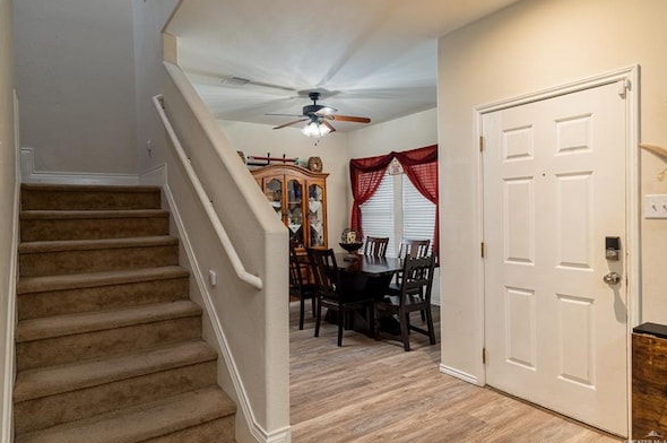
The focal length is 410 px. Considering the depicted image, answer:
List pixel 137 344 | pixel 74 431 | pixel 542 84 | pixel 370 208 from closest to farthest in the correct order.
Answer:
pixel 74 431, pixel 137 344, pixel 542 84, pixel 370 208

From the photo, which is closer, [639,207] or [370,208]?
[639,207]

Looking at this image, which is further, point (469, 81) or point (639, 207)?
point (469, 81)

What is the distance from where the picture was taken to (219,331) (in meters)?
2.19

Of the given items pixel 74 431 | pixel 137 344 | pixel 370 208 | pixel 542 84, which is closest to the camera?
pixel 74 431

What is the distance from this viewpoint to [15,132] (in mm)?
2643

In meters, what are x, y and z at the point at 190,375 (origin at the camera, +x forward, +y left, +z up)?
(2.14, 0.74, -0.80)

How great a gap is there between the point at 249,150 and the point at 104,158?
2.55m

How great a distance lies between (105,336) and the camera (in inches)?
83.2

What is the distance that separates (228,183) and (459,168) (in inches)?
70.4

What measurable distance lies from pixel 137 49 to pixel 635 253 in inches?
165

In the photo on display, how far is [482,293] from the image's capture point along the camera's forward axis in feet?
9.79

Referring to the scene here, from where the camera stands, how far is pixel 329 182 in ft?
22.7

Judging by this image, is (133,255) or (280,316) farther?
(133,255)

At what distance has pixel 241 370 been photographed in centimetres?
200

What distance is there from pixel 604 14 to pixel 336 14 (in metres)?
1.57

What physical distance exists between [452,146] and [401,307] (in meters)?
1.58

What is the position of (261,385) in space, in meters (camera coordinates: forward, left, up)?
(1.84, 0.32, -0.73)

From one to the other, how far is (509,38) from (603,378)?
216 centimetres

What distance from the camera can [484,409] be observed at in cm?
268

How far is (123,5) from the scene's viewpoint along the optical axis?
3.92 metres

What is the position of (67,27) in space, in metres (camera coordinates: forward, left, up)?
(3.72, 2.43, 1.77)

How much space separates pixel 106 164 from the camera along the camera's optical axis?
3939 millimetres
